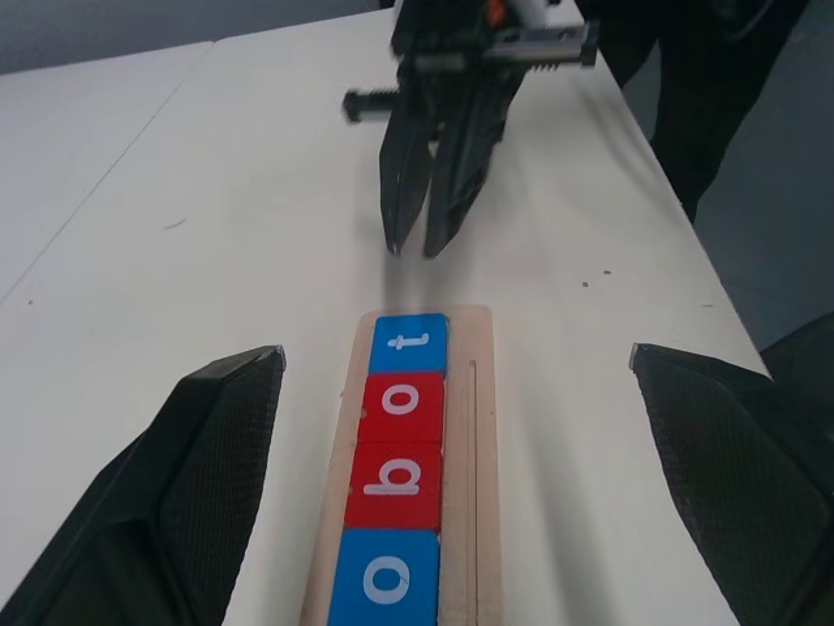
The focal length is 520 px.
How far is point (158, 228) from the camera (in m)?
0.325
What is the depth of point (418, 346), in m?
0.204
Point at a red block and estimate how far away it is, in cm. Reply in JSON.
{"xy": [395, 476], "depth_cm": 16.7}
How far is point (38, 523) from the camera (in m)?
0.197
